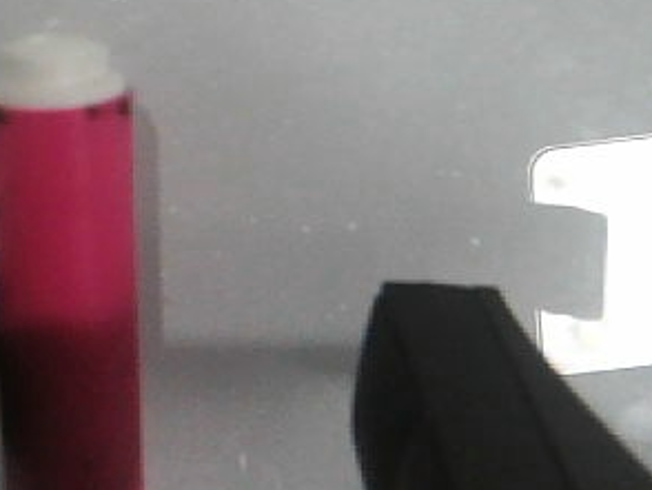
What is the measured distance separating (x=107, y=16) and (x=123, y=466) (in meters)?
0.047

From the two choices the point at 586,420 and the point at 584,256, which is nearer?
the point at 586,420

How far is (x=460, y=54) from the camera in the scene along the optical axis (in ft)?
0.402

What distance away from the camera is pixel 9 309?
106mm

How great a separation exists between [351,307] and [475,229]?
17 millimetres

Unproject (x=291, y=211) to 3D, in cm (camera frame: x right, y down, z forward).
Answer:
(-0.4, -0.4, 12.3)

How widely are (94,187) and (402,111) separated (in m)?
0.037

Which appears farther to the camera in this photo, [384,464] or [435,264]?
[435,264]

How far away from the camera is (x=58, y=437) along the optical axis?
0.364 ft

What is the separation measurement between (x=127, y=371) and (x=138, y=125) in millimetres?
26

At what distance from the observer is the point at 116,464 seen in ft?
0.376

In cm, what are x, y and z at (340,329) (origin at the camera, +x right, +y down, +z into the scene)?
(0.2, 1.0, 12.9)

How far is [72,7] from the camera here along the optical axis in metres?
0.112

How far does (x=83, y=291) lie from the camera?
0.106 meters

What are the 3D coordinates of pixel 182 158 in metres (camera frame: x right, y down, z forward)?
(-0.016, -0.009, 0.119)

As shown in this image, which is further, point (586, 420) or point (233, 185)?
point (233, 185)

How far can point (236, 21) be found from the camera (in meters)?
0.115

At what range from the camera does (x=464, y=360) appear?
0.338 feet

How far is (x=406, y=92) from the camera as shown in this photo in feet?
0.400

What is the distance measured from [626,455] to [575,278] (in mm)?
42
